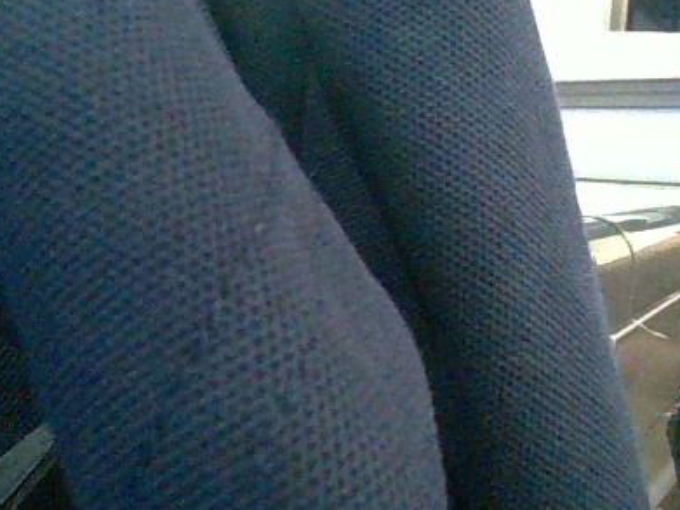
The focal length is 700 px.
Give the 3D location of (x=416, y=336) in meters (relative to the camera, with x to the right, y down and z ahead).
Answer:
(0.009, 0.010, 0.084)

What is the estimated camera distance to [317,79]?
85 millimetres

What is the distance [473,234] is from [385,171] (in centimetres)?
1.2

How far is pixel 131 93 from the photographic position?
0.197 ft

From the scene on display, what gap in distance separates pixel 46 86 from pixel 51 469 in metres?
0.044

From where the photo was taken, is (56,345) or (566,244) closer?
(56,345)

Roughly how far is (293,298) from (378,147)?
2.5cm

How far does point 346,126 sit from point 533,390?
37 mm

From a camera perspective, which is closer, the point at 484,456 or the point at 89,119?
the point at 89,119

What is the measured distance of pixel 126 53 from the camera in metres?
0.061

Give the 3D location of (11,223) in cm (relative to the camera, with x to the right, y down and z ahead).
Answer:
(-3.0, -0.3, 6.1)

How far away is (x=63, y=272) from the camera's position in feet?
0.196

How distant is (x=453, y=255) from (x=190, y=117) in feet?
0.106

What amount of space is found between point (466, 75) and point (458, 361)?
0.104 feet

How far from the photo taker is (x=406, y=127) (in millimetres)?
77

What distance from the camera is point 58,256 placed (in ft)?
0.195

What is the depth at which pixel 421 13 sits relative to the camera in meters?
0.076

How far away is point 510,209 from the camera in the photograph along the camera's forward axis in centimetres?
7.7

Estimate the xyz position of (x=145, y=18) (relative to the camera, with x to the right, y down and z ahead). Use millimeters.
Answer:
(-18, -22, 63)

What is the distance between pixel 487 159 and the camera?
0.251ft
